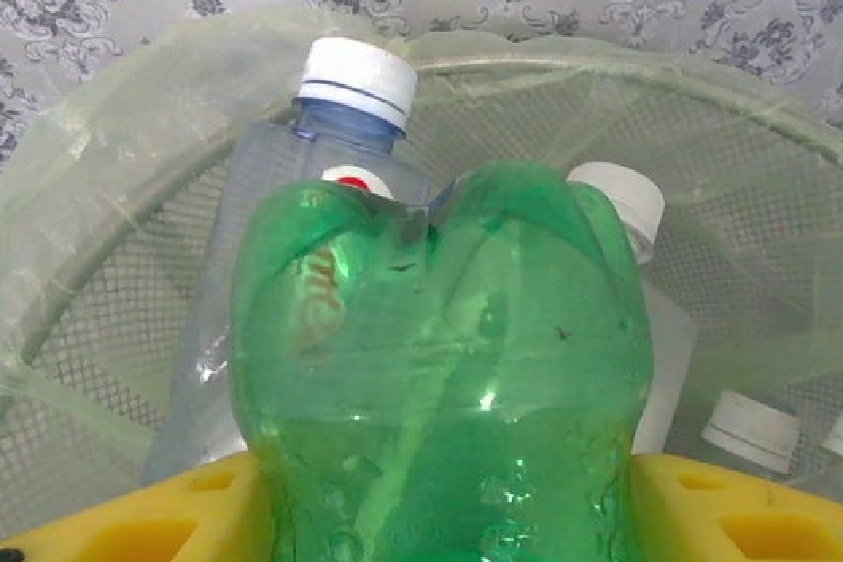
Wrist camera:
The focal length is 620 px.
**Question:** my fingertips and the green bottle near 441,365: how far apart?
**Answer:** 2.9 cm

